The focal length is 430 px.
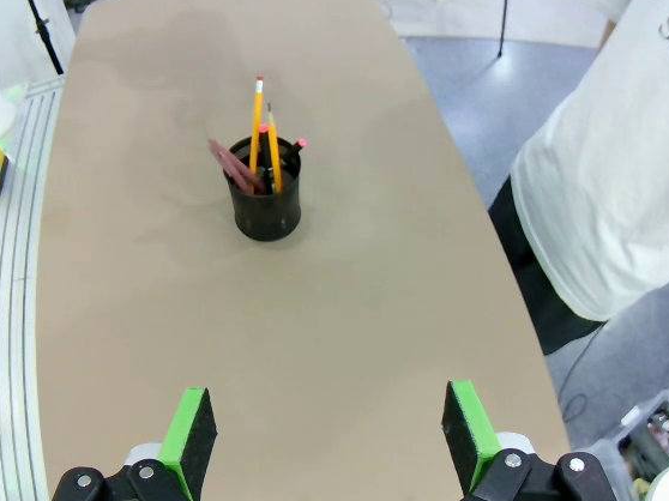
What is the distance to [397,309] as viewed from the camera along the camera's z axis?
1.612ft

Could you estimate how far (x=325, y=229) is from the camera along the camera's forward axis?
0.530 meters

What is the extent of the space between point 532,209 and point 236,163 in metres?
0.485

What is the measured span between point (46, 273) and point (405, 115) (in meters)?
0.553

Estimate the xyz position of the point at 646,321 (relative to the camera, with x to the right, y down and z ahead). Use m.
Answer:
(1.370, 0.292, 1.538)

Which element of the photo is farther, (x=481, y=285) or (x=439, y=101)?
(x=439, y=101)

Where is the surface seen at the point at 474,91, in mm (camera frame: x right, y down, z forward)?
(709, -810, 2036)

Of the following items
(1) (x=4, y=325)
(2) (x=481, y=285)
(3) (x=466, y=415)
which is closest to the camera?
(3) (x=466, y=415)

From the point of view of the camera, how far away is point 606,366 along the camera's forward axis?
56.52 inches

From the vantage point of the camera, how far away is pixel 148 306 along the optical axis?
1.539ft

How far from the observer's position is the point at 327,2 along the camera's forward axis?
759mm

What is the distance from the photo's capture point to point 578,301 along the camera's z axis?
62.5 centimetres

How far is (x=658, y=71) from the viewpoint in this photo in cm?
38.6

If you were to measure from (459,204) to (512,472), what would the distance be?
50.8 cm

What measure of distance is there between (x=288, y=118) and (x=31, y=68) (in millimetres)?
1739

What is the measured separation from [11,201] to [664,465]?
1.964 meters

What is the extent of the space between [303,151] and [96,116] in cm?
34.1

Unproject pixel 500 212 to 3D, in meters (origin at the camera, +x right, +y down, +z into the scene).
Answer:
(0.319, -0.075, 0.795)

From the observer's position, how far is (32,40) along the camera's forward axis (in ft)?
4.837

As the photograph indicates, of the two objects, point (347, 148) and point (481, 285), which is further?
point (347, 148)

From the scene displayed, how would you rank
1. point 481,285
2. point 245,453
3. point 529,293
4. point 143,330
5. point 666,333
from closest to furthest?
point 245,453 < point 143,330 < point 481,285 < point 529,293 < point 666,333

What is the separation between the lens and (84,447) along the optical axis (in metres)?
0.388

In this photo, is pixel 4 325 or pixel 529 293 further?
pixel 529 293
